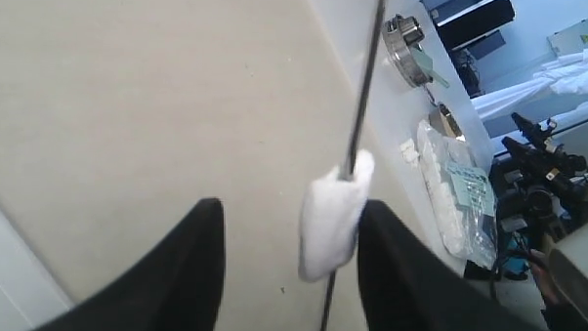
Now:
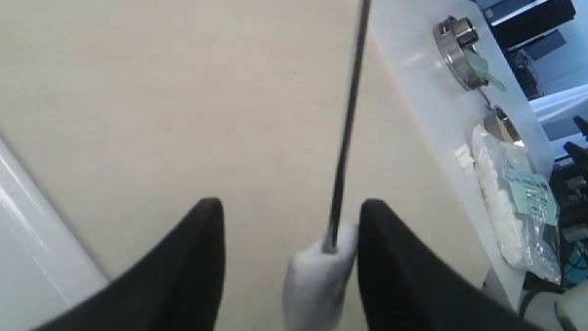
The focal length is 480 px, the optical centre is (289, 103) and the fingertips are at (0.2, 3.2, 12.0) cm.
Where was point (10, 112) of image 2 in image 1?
out of view
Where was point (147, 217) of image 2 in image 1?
[100, 220]
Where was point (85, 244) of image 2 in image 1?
[37, 250]
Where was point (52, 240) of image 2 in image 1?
[2, 245]
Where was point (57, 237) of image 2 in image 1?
[7, 242]
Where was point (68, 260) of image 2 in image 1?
[22, 268]
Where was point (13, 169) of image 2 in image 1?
out of view
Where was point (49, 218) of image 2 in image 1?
out of view
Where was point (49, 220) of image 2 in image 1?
out of view
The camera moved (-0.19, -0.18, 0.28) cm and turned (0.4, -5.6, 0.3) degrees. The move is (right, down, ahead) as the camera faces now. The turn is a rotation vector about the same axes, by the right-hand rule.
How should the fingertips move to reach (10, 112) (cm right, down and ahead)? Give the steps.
In image 1: out of view, so can't triangulate
Estimated depth: about 28.7 cm
Right of the camera: about -16.5 cm
Down from the camera: about 0.5 cm
Offset = (right, down, depth) - fingertips = (-16.5, 0.5, 28.7) - (0.2, 3.2, 12.0) = (-16.7, -2.7, 16.7) cm
Would the fingertips close on that exact spot? no
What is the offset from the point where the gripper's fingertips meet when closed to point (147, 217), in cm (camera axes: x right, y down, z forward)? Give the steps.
In image 1: (100, 220)
Lens distortion: small
With the camera's turn undone = (100, 220) rotated by (-0.4, 5.6, -0.3) degrees = (153, 221)
Shift in x = 153 - 147 = 6 px, too small to triangulate
Estimated depth: about 32.8 cm
Right of the camera = (x - centre x) * depth / focal length = (147 - 289) * 32.8 / 480 = -9.7 cm
Down from the camera = (y - centre y) * depth / focal length = (217 - 103) * 32.8 / 480 = 7.8 cm
Offset = (right, down, depth) - fingertips = (-9.7, 7.8, 32.8) - (0.2, 3.2, 12.0) = (-9.9, 4.6, 20.8) cm
Would the fingertips close on that exact spot? no
